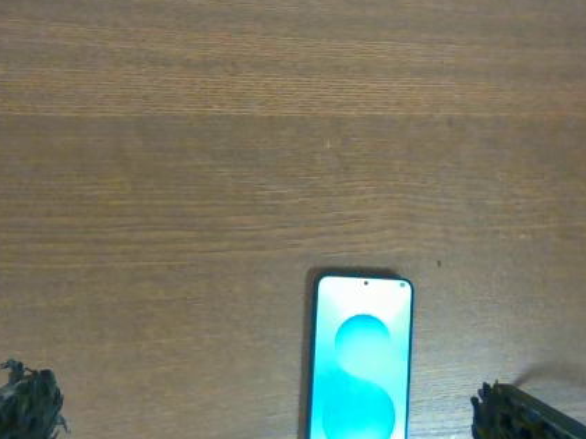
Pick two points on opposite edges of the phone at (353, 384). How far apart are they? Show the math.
Actual span ~ 7.4 cm
Edges: (310, 383), (408, 387)
Span in the image = sqrt((408 - 310)**2 + (387 - 383)**2) = 98 px
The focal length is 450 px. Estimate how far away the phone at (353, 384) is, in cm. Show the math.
Distance from the camera = focal length * actual span / span in the image = 450 * 7.4 / 98 = 34.0 cm
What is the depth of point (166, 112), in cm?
32.4
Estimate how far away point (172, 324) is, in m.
0.315
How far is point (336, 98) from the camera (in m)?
0.350
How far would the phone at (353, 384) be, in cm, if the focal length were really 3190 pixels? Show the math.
Distance from the camera = focal length * actual span / span in the image = 3190 * 7.4 / 98 = 240.9 cm
